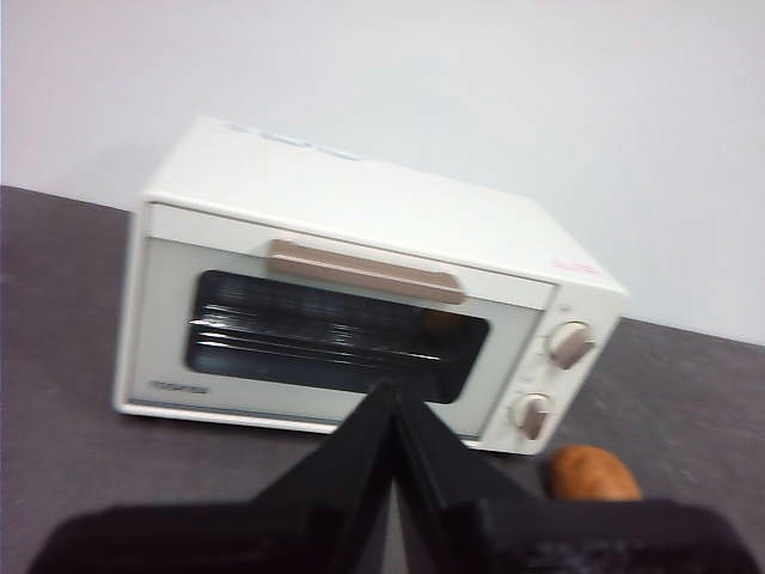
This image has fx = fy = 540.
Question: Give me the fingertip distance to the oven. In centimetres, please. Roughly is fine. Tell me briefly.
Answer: The distance separating the oven from the fingertips is 27 centimeters.

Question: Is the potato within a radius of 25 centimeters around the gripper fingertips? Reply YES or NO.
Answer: NO

